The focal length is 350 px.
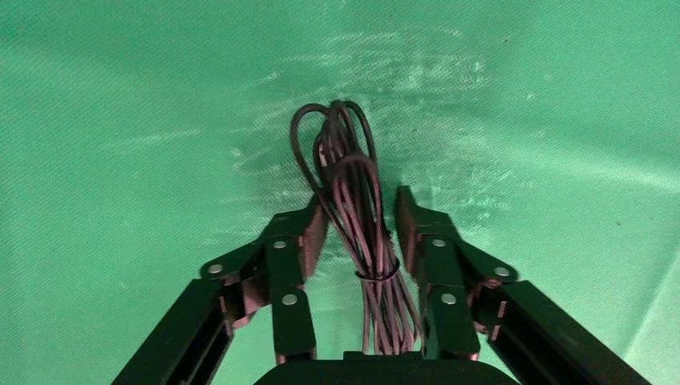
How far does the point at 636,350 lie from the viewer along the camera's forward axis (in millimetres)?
217

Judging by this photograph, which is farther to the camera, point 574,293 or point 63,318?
point 574,293

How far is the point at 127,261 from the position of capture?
16.3 cm

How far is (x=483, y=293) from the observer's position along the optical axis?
11.2cm

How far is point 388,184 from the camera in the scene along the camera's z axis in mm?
165

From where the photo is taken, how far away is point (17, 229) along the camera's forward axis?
0.502 ft

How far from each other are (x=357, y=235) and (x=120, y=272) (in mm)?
113

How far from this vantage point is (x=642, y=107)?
16.7 centimetres

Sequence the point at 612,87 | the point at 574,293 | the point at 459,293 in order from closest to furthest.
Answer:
the point at 459,293
the point at 612,87
the point at 574,293

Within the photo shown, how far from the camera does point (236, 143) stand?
5.99 inches

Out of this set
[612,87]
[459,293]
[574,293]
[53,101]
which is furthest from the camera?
[574,293]

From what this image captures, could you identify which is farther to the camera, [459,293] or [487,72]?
[487,72]

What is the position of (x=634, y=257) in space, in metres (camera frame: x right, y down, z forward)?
(0.164, 0.034, 0.194)

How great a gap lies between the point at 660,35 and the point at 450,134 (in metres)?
0.10

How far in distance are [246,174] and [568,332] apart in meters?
0.13

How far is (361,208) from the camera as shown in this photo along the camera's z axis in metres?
0.16

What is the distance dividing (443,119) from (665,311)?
18.9 centimetres

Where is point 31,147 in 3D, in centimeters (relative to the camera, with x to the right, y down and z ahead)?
(-12.9, -2.0, 14.3)

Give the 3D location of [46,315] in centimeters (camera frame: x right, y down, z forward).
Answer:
(-14.2, 5.8, 16.7)

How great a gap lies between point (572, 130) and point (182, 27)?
179 mm

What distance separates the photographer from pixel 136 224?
15.8 cm

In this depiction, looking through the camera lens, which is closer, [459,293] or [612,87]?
[459,293]

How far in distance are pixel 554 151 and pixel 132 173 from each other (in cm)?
19.6
